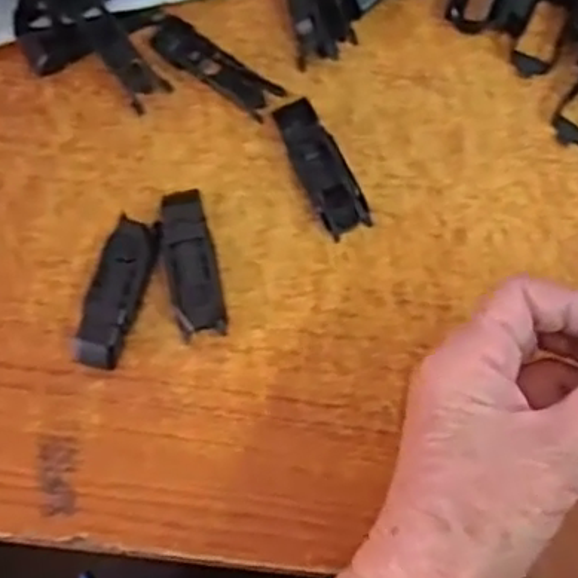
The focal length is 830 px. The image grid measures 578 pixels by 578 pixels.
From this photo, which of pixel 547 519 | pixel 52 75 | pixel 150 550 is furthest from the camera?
pixel 52 75

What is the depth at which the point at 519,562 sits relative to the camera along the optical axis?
0.856ft

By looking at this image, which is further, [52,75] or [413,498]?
[52,75]

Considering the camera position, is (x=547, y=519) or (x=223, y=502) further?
(x=223, y=502)

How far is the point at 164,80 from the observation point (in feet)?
1.28

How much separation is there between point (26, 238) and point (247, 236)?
0.10 metres

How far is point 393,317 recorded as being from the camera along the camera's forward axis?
0.37 metres

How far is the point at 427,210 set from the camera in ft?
1.24

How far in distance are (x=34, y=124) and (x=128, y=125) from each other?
46 mm

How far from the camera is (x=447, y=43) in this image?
1.281 ft

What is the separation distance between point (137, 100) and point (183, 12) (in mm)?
50

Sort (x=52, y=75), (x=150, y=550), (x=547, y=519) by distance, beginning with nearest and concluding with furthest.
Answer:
(x=547, y=519) → (x=150, y=550) → (x=52, y=75)

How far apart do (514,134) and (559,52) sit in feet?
0.15

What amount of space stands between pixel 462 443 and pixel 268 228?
149 millimetres

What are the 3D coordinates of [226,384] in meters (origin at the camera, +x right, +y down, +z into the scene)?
(-0.027, 0.041, 0.367)

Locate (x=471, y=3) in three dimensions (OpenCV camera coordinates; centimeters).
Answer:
(8.9, -14.0, 39.2)

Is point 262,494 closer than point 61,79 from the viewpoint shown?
Yes

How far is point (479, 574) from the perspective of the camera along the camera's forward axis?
25.7 cm

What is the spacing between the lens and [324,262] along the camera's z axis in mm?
375

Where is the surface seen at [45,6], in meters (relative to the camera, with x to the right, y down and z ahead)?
(-0.113, -0.131, 0.380)

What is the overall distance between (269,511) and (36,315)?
135 mm

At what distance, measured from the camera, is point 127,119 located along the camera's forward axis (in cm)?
39.0

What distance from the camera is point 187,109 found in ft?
1.28
